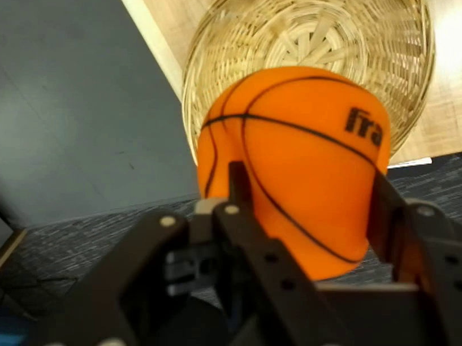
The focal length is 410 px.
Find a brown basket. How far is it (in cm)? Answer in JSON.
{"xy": [324, 10], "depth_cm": 31.5}
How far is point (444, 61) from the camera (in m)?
0.326
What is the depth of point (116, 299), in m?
0.087
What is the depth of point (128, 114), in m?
1.766
